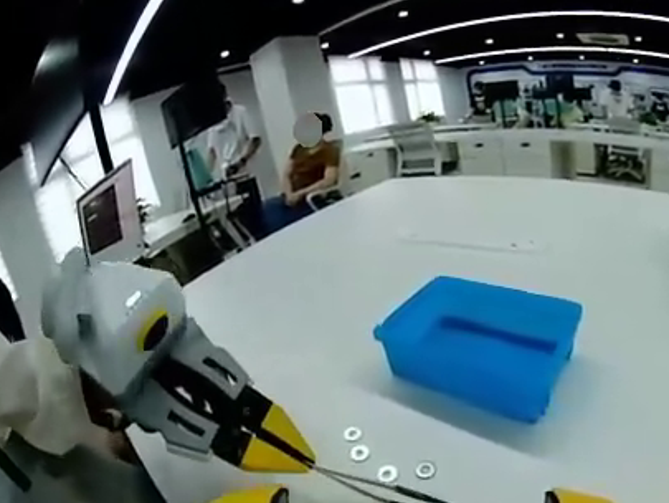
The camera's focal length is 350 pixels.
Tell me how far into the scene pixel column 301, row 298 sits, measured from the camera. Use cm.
Estimated at 54.7 cm.
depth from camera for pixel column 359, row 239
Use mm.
It's 737 mm away.
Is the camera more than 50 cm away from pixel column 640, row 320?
no
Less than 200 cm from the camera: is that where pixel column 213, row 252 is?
no
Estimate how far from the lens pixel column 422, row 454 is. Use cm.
Depth: 22.9 cm.
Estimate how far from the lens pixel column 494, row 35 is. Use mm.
The camera is 4284 mm from pixel column 494, row 35.
